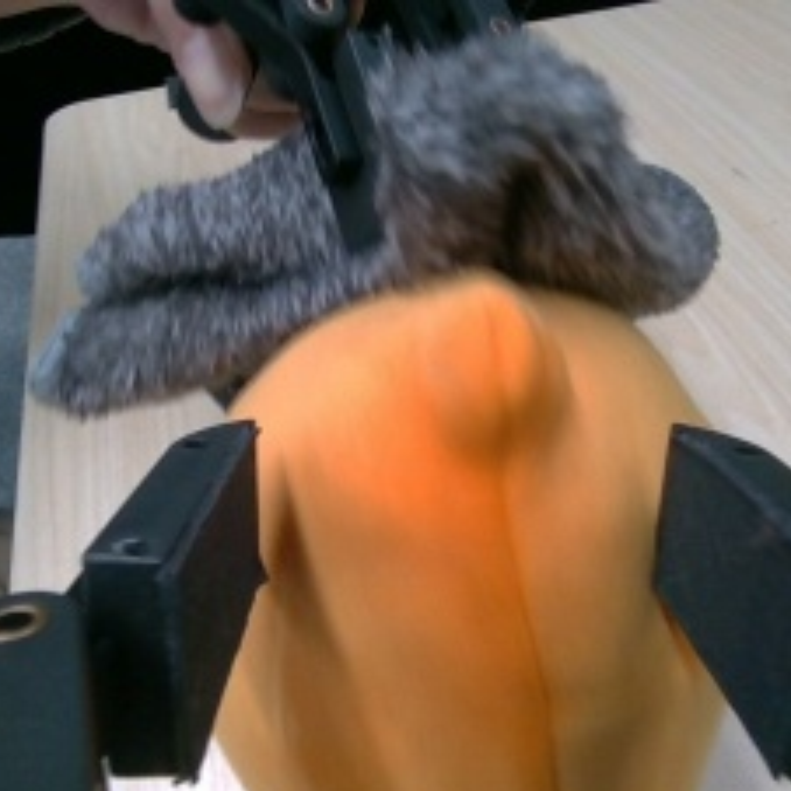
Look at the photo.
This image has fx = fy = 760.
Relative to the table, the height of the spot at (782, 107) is 0 inches.
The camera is 8 inches above the table.
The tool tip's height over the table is 5 inches.
